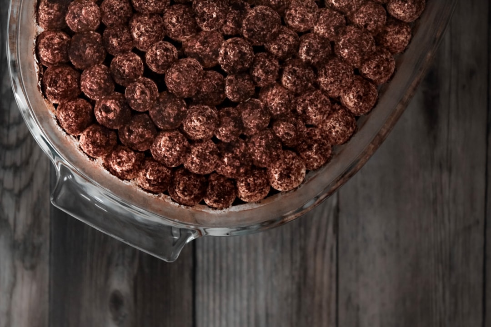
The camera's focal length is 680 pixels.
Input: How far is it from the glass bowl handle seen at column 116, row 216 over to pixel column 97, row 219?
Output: Around 1.1 cm
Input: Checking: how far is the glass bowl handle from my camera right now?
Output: Around 41.6 cm
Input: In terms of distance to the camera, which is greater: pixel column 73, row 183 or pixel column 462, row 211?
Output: Pixel column 462, row 211
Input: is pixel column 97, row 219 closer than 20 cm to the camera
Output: No
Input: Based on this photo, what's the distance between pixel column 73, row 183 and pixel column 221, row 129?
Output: Around 9.8 cm
